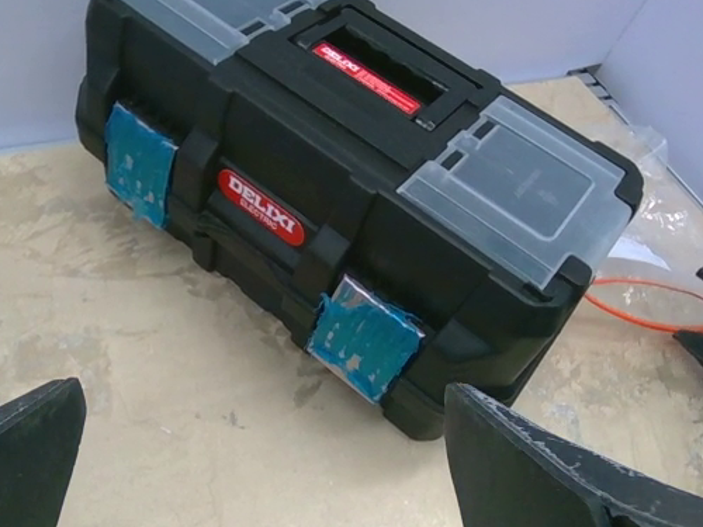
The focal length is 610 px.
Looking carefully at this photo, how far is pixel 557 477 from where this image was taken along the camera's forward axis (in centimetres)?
8.9

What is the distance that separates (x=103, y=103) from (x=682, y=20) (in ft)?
2.453

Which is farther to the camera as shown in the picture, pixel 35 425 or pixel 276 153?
pixel 276 153

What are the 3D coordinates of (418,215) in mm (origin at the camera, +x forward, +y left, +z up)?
(368, -38, 28)

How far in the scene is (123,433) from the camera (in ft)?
1.458

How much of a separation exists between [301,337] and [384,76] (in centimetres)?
21.5

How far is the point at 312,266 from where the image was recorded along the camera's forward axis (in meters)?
0.406

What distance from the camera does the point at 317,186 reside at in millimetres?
394

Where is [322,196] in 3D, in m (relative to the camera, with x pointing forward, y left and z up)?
(0.395, 0.020, 0.043)

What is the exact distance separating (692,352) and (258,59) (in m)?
0.478

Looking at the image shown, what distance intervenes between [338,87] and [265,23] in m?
0.080

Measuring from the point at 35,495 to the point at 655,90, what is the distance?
950mm

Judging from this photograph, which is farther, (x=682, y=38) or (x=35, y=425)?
(x=682, y=38)

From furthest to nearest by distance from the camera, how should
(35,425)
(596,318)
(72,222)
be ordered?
(596,318)
(72,222)
(35,425)

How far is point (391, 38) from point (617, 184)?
194 mm

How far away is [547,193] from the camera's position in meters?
0.405

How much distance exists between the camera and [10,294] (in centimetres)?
48.7

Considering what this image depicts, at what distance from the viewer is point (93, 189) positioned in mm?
575

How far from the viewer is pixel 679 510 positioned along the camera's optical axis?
0.077 m

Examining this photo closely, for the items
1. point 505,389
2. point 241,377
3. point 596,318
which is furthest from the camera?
point 596,318

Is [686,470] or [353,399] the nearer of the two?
[353,399]

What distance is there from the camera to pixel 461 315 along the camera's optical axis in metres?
0.373

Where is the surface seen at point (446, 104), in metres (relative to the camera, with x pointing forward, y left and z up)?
(0.438, -0.065, 0.110)
